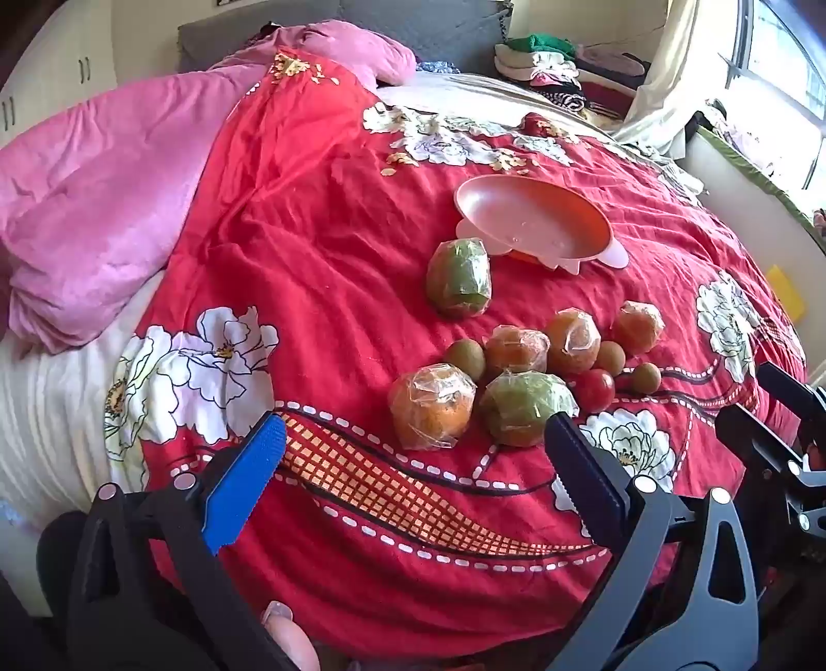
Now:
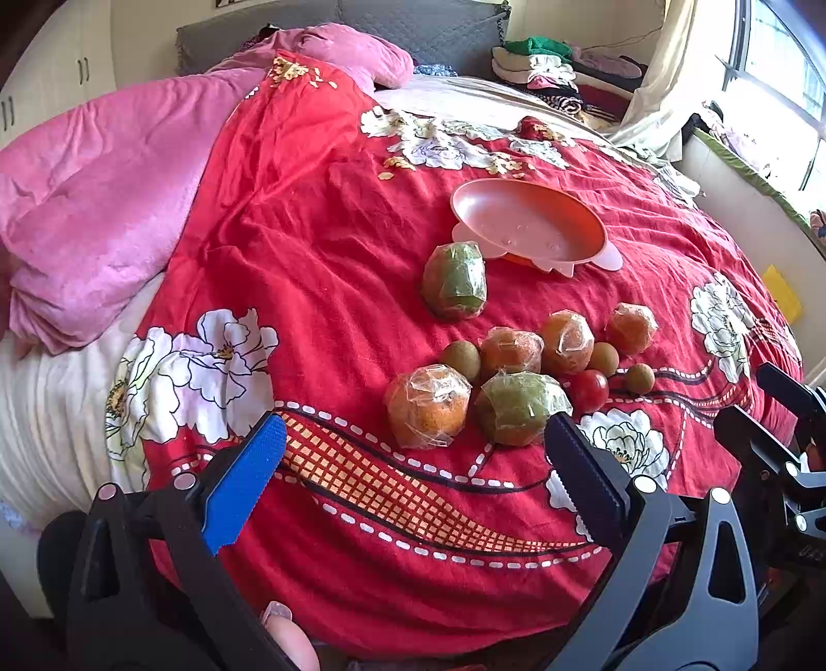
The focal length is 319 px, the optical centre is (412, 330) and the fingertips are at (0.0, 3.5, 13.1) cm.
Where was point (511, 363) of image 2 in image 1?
[516, 362]
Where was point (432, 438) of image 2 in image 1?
[436, 439]
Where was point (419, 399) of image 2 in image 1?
[423, 400]
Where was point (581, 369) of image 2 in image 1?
[587, 369]
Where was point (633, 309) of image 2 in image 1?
[639, 308]
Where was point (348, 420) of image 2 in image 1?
[349, 421]
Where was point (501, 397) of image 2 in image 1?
[506, 397]
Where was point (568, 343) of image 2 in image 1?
[575, 342]
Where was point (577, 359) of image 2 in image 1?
[583, 358]
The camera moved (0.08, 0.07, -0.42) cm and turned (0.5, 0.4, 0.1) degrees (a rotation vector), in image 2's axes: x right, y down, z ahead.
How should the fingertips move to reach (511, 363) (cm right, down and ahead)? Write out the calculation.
Match in image 1: (516, 362)
Lens distortion: small
With the camera's turn undone = (516, 362) rotated by (-0.5, -0.4, -0.1) degrees = (514, 365)
Shift in x = 514 - 511 = 3 px, too small to triangulate
Depth: about 17.6 cm
Right of the camera: about 5.7 cm
Down from the camera: about 1.9 cm
Offset = (right, down, depth) - fingertips = (5.7, 1.9, 17.6) - (0.0, 3.5, 13.1) = (5.7, -1.6, 4.5) cm
Between the fingers? no
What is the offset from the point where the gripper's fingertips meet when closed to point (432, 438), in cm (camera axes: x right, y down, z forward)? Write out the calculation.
Match in image 1: (436, 439)
Lens distortion: small
With the camera's turn undone = (436, 439) rotated by (-0.5, -0.4, -0.1) degrees = (434, 442)
Shift in y = 442 - 438 = 4 px, too small to triangulate
Depth: about 14.5 cm
Right of the camera: about 0.9 cm
Down from the camera: about 5.1 cm
Offset = (right, down, depth) - fingertips = (0.9, 5.1, 14.5) - (0.0, 3.5, 13.1) = (0.9, 1.6, 1.4) cm
Between the fingers? no
